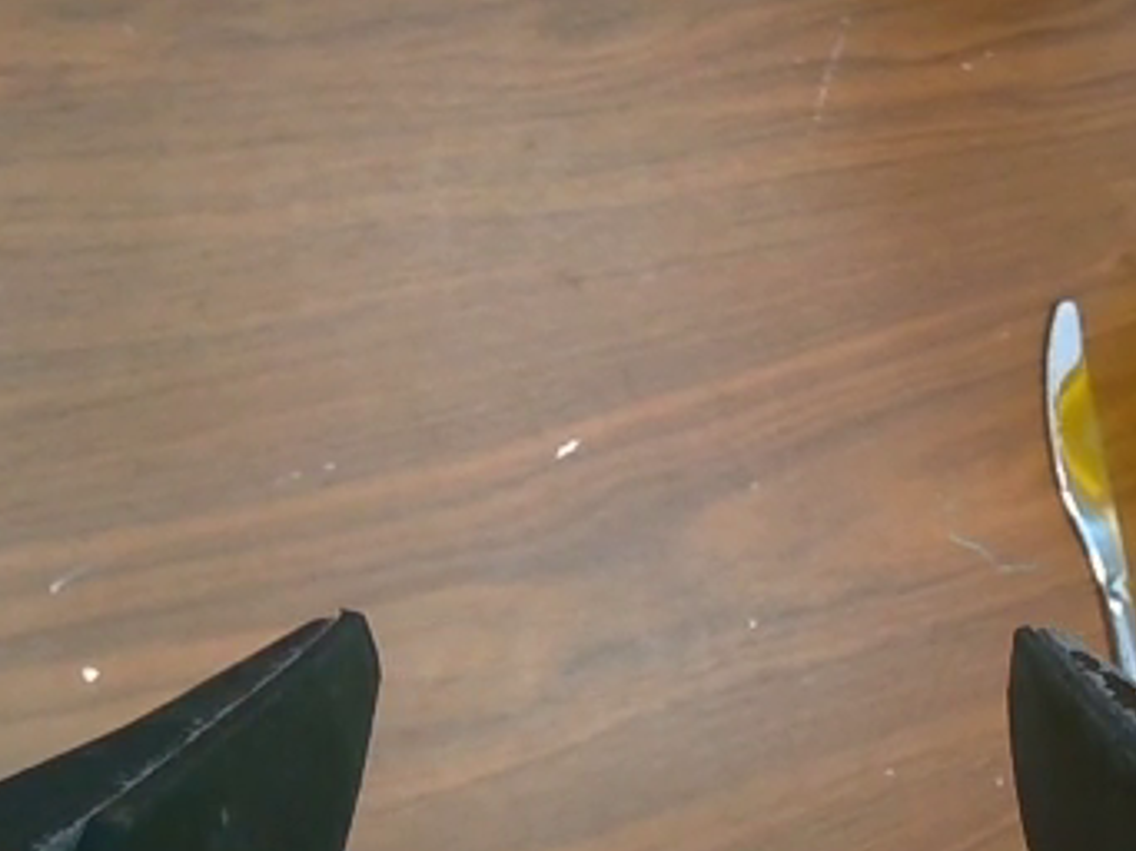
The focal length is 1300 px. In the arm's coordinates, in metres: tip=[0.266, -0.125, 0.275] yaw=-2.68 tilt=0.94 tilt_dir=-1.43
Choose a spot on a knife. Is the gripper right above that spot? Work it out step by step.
Knife: pixel (1074, 423)
Going straight down, the gripper lands at: (368, 540)
Error right in the picture ≈ 0.264 m
Error up in the picture ≈ 0.039 m
Picture right, in the arm's axes = (cos(yaw), sin(yaw)) = (cos(-2.68), sin(-2.68)) = (-0.895, -0.445)
Picture up, in the arm's axes = (-sin(yaw), cos(yaw)) = (0.445, -0.895)
Move = error right · picture right + error up · picture up = 0.264 · (-0.895, -0.445) + 0.039 · (0.445, -0.895) = (-0.219, -0.152) m
Target = tip + move = (0.266, -0.125) + (-0.219, -0.152) = (0.047, -0.277) m
Length of the move = √((-0.219)² + (-0.152)²) = 0.267 m
Lined up (within 0.02 m)? 0.267 ≥ 0.02, so no
